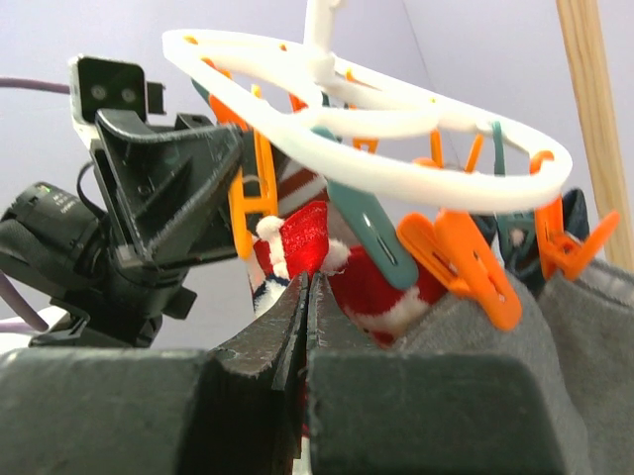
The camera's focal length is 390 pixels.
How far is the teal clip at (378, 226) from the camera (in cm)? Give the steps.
True size ≈ 1.4 cm
Edges: (359, 240), (389, 219)
Apparent size = √((389 - 359)² + (240 - 219)²) = 37 px
Depth = focal length × true size / apparent size = 390 × 1.4 / 37 = 14.8 cm
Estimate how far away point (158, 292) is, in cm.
27.9
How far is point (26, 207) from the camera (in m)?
0.256
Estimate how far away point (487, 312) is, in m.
0.144
